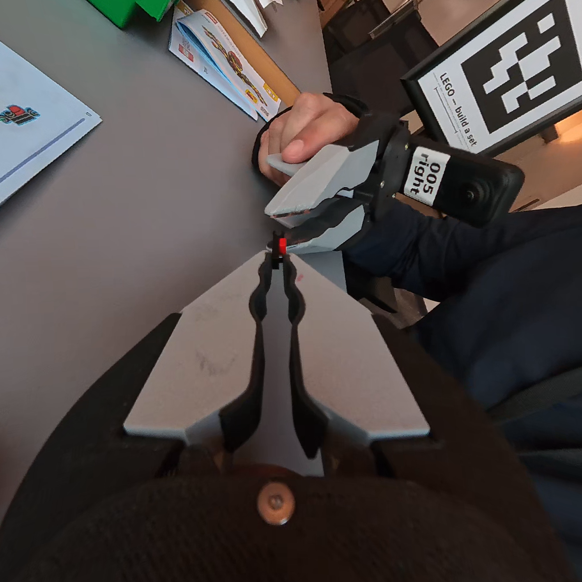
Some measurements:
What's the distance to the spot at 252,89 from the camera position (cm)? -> Estimated at 36.9 centimetres.
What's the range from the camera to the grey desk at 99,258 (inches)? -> That's 5.6 inches.
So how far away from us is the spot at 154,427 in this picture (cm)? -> It's 6.4 centimetres away.
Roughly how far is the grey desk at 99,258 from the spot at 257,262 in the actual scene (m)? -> It's about 0.080 metres.
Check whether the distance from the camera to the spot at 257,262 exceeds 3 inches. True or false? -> true
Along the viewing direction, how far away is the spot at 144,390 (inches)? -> That's 2.8 inches.
